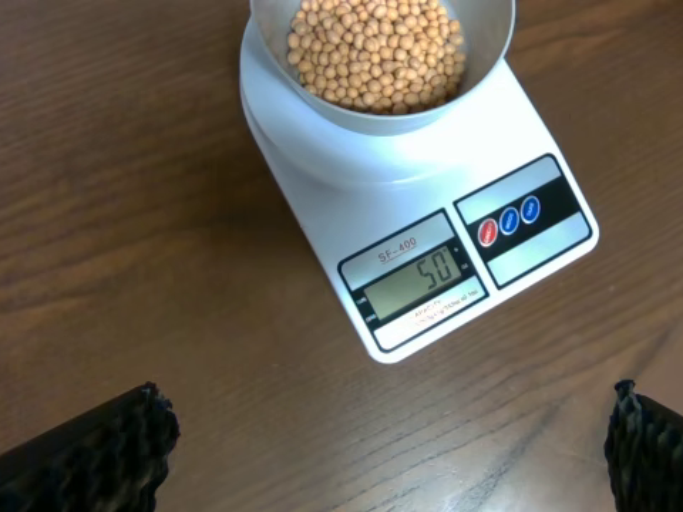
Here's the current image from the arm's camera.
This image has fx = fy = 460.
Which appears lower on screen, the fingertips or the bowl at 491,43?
The fingertips
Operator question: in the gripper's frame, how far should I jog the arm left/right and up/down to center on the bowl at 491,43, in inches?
Right 1.8 in, then up 2.6 in
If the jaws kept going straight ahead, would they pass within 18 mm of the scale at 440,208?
No
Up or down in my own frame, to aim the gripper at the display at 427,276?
Down
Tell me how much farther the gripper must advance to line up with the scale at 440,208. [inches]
6.8 in
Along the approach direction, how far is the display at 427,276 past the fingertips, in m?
0.152 m
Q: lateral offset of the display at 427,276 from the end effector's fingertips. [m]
Right 0.018 m
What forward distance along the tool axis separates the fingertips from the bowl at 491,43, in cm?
17.5 cm
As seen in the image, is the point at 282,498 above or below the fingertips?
Below
